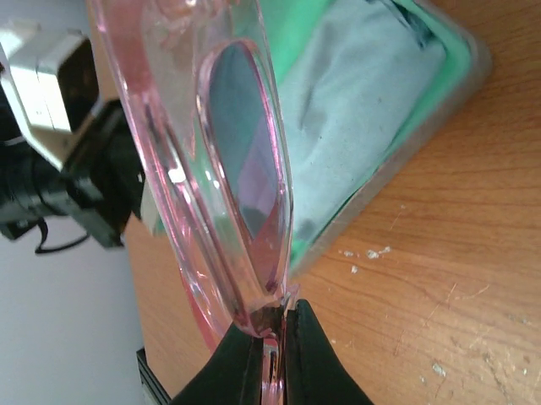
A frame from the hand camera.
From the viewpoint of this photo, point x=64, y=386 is 0.629 m away.
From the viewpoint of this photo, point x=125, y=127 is 0.220 m away.
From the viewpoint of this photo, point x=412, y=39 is 0.127 m away.
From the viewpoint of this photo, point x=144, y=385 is 0.704 m away.
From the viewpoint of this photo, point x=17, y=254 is 0.569 m away.
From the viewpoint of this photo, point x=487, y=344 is 0.132 m away.
